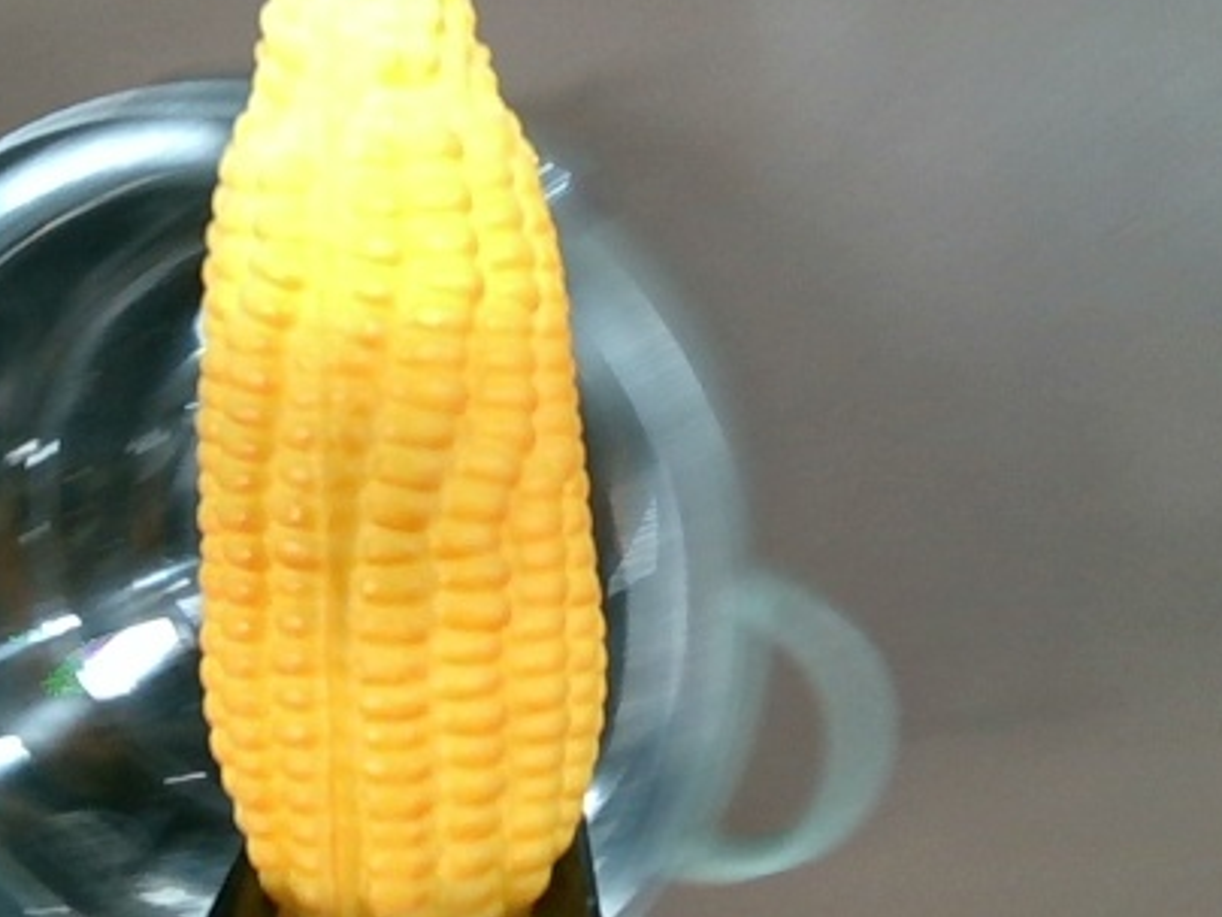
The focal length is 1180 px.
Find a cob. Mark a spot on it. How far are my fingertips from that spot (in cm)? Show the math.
Where the fingertips would meet: pixel (420, 866), depth: about 16.4 cm
Cob: pixel (400, 558), depth: about 12.5 cm
Ahead = object depth - fingertip depth = 12.5 - 16.4 = -3.9 cm
Right of the fingertips: about 0.0 cm
Down from the fingertips: about -4.7 cm
Distance = sqrt(ahead^2 + right^2 + down^2) = sqrt((-3.9)^2 + 0.0^2 + (-4.7)^2) = 6.1 cm
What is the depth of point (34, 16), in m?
0.39
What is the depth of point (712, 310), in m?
0.36
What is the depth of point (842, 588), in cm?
36.9
